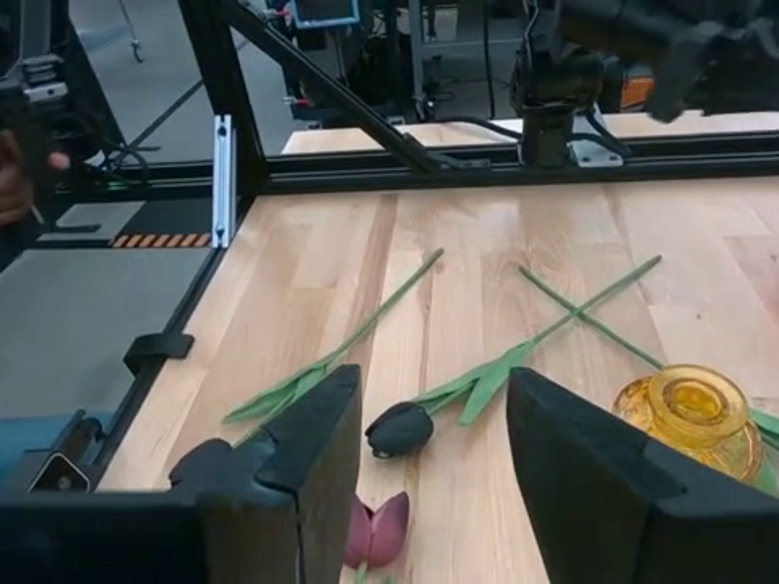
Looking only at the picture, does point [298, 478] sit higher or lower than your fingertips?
lower

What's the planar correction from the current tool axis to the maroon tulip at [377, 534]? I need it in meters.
0.018 meters left / 0.176 meters down

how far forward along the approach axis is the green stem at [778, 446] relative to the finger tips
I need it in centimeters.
18.4 centimeters

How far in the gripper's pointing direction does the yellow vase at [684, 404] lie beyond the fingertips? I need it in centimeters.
13.0 centimeters

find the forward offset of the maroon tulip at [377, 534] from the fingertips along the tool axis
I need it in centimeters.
13.4 centimeters

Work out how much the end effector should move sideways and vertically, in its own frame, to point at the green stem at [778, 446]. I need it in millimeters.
240 millimeters right / 155 millimeters down

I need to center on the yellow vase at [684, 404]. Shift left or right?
right

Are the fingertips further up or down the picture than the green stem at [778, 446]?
up

